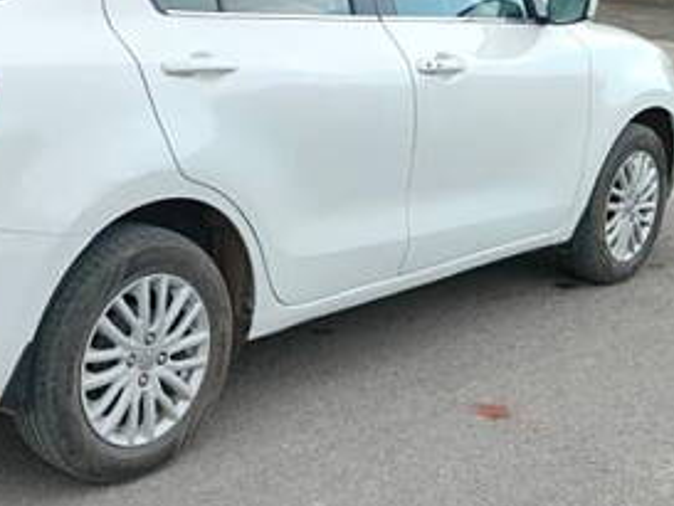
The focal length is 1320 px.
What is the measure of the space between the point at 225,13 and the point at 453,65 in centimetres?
101

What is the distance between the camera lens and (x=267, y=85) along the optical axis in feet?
12.4

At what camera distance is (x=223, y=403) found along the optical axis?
168 inches

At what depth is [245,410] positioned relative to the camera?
13.9 feet

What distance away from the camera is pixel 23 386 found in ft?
10.9

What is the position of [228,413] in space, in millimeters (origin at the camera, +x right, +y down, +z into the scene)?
(-345, 507, 4201)

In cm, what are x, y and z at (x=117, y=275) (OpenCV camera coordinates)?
(-57, 6, 340)

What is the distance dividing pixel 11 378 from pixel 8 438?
2.14 ft

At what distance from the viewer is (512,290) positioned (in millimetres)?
5664

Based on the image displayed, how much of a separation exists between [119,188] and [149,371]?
555mm

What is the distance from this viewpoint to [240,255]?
12.7 feet

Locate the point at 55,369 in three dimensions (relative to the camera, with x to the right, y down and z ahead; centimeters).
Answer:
(-71, 30, 332)

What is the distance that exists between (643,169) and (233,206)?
8.46 feet

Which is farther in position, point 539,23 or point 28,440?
point 539,23

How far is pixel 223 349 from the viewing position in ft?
12.6

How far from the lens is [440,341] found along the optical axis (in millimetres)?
4987

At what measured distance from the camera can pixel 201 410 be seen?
12.6 feet

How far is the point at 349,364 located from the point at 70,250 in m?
1.66

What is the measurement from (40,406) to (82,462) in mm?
226

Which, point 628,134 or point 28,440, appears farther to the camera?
point 628,134
